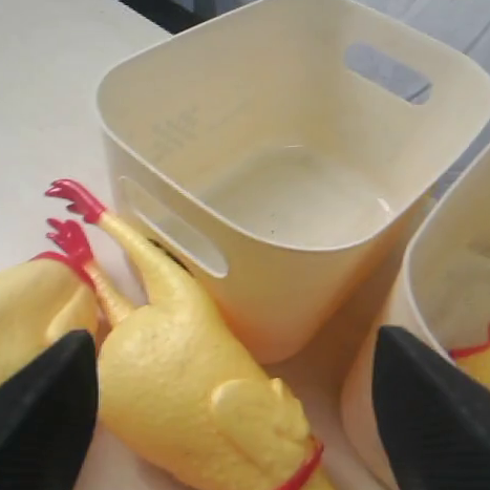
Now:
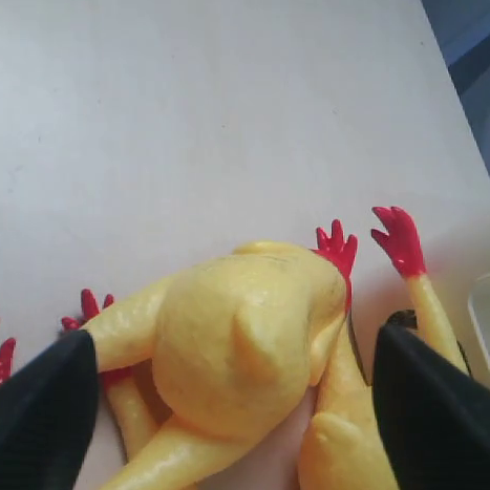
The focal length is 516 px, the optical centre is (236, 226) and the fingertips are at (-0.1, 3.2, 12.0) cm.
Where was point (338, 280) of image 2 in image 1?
[47, 270]
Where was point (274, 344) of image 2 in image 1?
out of view
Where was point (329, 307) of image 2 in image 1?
[49, 293]
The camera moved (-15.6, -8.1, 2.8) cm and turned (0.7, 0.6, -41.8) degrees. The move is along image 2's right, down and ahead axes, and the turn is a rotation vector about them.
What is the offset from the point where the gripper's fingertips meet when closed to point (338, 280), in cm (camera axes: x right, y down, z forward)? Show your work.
In image 1: (47, 270)
Lens distortion: small
With the camera's turn undone = (47, 270) rotated by (-0.7, -0.6, 41.8) degrees = (58, 136)
Disparity in x = 58 − 338 = -280 px
Pixels from centre = 58 − 236 = -178 px
Depth = (focal length × move right − pixels from centre × move ahead) ÷ disparity = (516 × (-15.6) − (-178) × 2.8) ÷ (-280) = (-8049.6 − (-498.4)) ÷ (-280) = -7551.2 ÷ (-280) = 27.0 cm
Right of the camera = (x − centre x) × depth ÷ focal length = (338 − 236) × 27.0 ÷ 516 = 5.3 cm
Down from the camera = (y − centre y) × depth ÷ focal length = (280 − 226) × 27.0 ÷ 516 = 2.8 cm
From the fingertips = (right, down, depth) − fingertips = (5.3, 2.8, 27.0) − (-0.1, 3.2, 12.0) = (5.4, -0.4, 15.0) cm
Between the fingers? no
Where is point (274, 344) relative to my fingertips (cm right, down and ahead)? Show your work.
In image 1: out of view, so can't triangulate
Estimated depth ≈ 19.4 cm
Right of the camera = (x − centre x) × depth ÷ focal length = (274 − 236) × 19.4 ÷ 516 = 1.4 cm
Down from the camera = (y − centre y) × depth ÷ focal length = (344 − 226) × 19.4 ÷ 516 = 4.4 cm
From the fingertips = (right, down, depth) − fingertips = (1.4, 4.4, 19.4) − (-0.1, 3.2, 12.0) = (1.5, 1.2, 7.4) cm
Between the fingers? no
